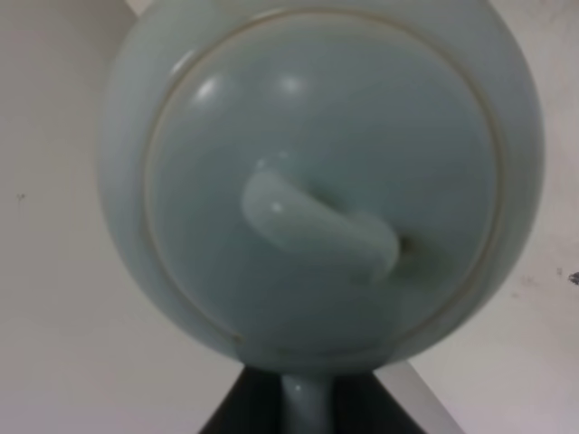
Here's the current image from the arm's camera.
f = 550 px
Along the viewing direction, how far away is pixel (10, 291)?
Its depth is about 360 mm.

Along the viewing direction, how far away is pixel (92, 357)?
Its depth is about 392 mm.

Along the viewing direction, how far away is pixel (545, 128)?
Its depth is about 198 mm.

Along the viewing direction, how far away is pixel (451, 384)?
Its depth is about 434 mm.

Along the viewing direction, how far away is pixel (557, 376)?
Its depth is about 337 mm.

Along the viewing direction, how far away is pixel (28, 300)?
Its depth is about 367 mm.

